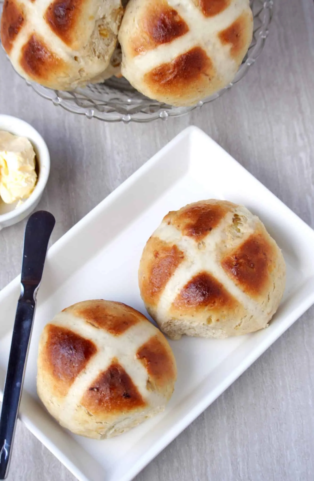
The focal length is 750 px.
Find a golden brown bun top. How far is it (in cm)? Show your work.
Location: (89, 344)
Edge pixels: (41, 340), (175, 373)
Apparent size = √((175 − 41)² + (373 − 340)²) = 138 px
True size ≈ 7.9 cm
Distance = focal length × true size ÷ apparent size = 750 × 7.9 ÷ 138 = 42.9 cm
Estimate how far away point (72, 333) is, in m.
0.430
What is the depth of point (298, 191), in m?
0.517
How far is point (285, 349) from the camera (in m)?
0.488
